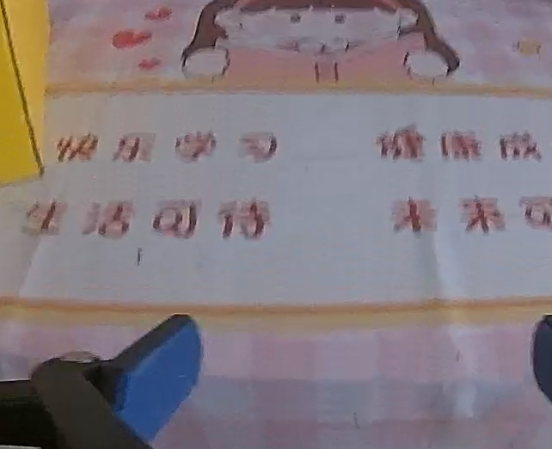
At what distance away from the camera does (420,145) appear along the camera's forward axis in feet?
1.234

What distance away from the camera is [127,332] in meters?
0.279

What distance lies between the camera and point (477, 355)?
0.263 metres

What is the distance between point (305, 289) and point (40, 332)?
0.408ft

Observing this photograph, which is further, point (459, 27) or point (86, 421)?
point (459, 27)

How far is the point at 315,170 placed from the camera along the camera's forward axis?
360mm

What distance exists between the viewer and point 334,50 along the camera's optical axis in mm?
468

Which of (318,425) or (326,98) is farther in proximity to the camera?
(326,98)

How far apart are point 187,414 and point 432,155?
0.211m

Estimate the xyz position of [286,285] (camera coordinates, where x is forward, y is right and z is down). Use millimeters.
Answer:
(298, 5, 28)

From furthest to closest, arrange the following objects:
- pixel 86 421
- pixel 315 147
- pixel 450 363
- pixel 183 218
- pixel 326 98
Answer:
pixel 326 98
pixel 315 147
pixel 183 218
pixel 450 363
pixel 86 421

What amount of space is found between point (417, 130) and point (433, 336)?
0.160 meters

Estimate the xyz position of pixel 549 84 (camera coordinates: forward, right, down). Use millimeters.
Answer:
(433, 200, -102)

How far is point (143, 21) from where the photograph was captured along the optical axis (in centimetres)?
51.5

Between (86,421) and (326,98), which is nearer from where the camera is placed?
(86,421)

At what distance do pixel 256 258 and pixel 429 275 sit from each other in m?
0.083

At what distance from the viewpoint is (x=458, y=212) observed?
0.332 meters

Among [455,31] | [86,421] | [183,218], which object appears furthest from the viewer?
[455,31]

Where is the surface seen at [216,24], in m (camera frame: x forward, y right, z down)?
(0.505, -0.051, -0.161)

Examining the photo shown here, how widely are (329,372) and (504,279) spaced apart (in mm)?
99

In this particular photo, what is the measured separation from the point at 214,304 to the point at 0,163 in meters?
0.157

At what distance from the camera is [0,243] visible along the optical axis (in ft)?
1.050

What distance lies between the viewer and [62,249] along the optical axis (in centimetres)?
31.7
